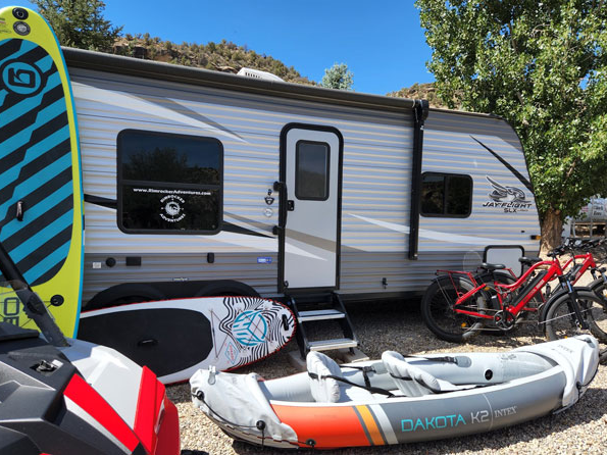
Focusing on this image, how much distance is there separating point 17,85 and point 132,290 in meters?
1.98

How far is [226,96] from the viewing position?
13.7 ft

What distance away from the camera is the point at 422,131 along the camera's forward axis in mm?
4841

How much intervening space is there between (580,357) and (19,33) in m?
5.42

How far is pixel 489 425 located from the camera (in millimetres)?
2778

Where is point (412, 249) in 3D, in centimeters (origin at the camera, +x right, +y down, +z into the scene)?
(132, 26, 485)

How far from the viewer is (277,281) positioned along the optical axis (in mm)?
4379

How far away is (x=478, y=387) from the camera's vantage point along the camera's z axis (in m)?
3.13

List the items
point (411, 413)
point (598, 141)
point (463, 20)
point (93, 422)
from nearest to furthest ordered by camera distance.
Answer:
point (93, 422)
point (411, 413)
point (598, 141)
point (463, 20)

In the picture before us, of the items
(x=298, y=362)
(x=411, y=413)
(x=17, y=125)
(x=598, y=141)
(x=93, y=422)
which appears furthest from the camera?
(x=598, y=141)

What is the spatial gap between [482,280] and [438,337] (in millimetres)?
884

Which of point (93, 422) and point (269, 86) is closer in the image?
point (93, 422)

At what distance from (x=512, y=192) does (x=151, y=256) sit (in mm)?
4589

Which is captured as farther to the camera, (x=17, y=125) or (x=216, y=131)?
(x=216, y=131)

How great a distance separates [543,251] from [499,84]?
5.11 metres

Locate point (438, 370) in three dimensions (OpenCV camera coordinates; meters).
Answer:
(1.08, 1.15, 3.23)

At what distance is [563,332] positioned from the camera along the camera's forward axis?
4.48 m

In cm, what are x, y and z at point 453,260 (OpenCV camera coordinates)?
(193, 43, 515)

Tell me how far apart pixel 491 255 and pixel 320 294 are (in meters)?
2.43

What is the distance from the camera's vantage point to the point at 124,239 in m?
3.82

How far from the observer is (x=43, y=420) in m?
1.15

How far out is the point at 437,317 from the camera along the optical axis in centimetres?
514
